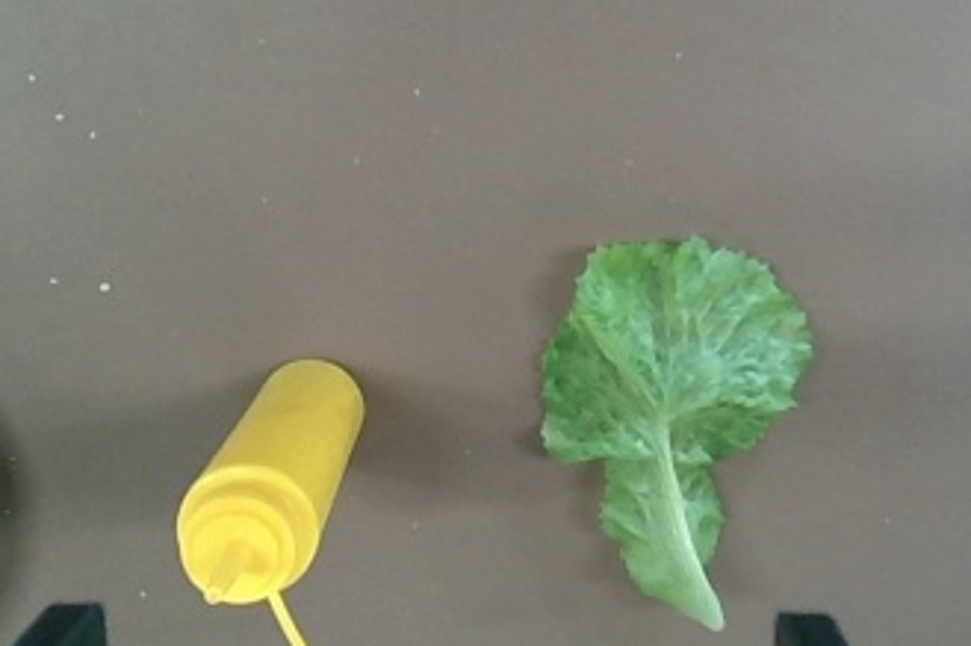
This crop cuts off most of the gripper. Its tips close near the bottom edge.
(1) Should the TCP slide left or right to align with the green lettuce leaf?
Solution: right
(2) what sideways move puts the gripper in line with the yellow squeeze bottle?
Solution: left 7.5 cm
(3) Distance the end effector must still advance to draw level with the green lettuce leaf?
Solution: 33.2 cm
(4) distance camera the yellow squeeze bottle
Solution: 36.8 cm
